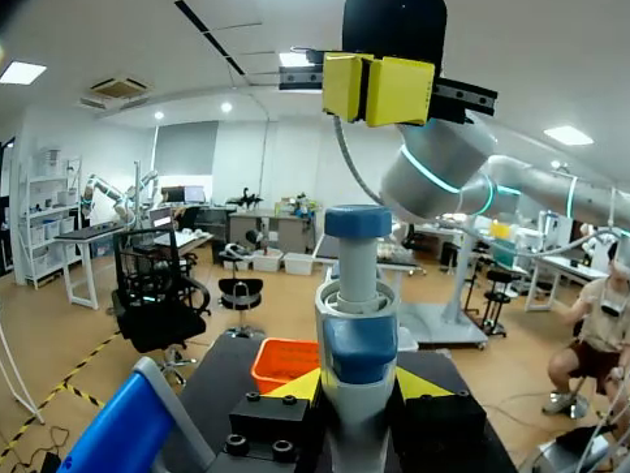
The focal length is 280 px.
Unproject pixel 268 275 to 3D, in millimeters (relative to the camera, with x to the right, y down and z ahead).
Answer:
(-624, 512, 3651)

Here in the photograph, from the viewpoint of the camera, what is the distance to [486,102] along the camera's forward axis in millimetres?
131

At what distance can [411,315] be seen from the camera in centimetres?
247.4

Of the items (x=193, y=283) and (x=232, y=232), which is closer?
(x=193, y=283)

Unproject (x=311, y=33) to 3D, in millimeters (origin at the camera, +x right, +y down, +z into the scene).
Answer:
(-109, -1882, 2049)

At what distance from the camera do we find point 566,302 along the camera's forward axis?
292.4 centimetres

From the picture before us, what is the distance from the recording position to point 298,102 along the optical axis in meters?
3.988

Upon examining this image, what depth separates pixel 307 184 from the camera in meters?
5.211

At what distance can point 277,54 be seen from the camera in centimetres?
249.5

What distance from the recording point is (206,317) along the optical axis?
2378mm

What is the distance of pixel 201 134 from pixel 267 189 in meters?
1.957

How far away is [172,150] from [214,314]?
14.732ft

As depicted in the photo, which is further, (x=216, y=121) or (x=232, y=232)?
(x=216, y=121)

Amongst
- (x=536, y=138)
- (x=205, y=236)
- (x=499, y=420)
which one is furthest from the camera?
(x=536, y=138)

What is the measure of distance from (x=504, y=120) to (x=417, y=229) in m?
2.574

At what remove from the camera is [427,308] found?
104.20 inches

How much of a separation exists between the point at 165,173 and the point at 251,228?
310.5cm
